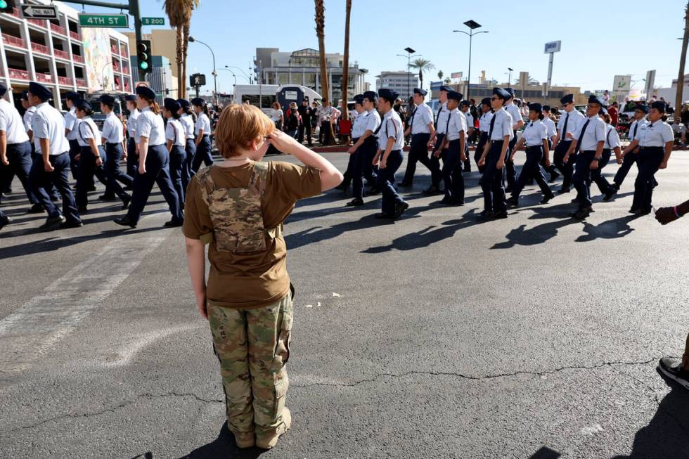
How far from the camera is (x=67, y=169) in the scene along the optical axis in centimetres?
734

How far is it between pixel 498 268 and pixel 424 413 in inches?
118

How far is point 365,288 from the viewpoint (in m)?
4.80

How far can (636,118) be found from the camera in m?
9.61

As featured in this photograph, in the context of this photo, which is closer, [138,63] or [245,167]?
[245,167]

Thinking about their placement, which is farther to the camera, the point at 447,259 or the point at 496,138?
the point at 496,138

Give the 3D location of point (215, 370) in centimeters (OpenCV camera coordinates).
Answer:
(-89, 98, 324)

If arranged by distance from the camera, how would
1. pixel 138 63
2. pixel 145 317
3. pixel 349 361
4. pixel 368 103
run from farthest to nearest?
pixel 138 63
pixel 368 103
pixel 145 317
pixel 349 361

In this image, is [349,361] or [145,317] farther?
[145,317]

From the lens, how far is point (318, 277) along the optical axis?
5.12 metres

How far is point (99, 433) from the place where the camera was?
2.61 meters

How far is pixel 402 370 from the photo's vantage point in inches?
128

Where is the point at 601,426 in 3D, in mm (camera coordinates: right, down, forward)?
(1471, 1127, 2678)

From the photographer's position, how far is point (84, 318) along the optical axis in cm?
414

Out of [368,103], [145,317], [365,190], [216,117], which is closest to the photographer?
[145,317]

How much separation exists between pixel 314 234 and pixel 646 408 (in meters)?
4.76

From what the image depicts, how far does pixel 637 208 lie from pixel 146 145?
8.07 m

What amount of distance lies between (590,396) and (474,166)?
12.5 meters

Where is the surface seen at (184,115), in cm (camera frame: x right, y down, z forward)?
(-310, -221, 906)

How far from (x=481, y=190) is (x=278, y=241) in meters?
8.83

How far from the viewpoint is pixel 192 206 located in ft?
7.29

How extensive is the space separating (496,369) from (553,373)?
0.38 m

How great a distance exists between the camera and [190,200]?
2219mm
